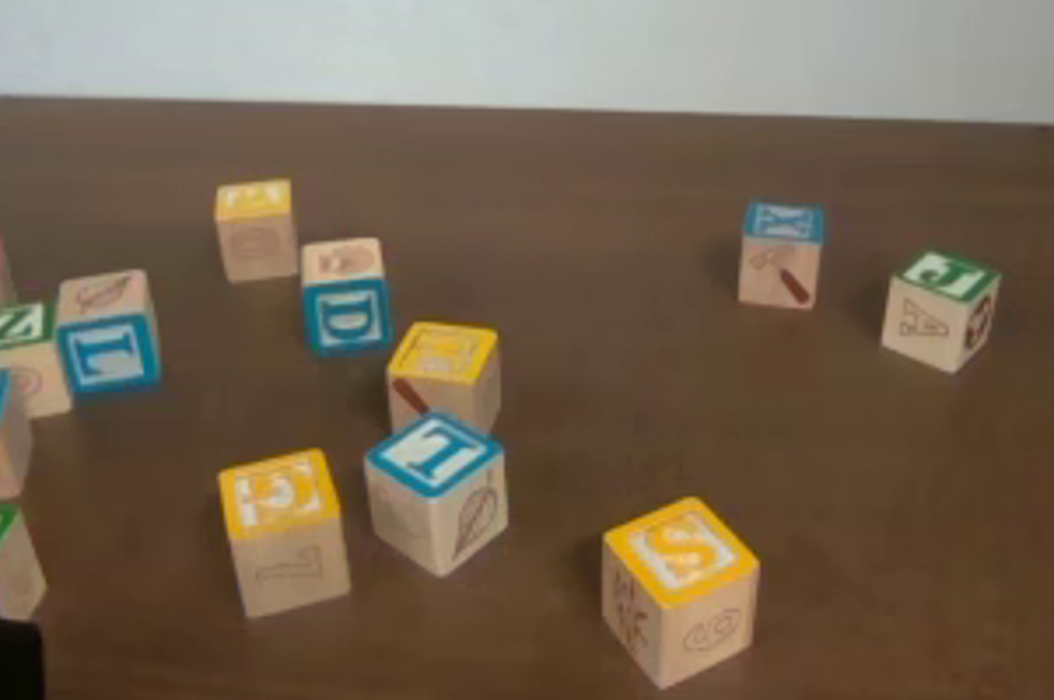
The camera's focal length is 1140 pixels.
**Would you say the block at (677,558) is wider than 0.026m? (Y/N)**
Y

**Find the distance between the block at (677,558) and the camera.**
30.0cm

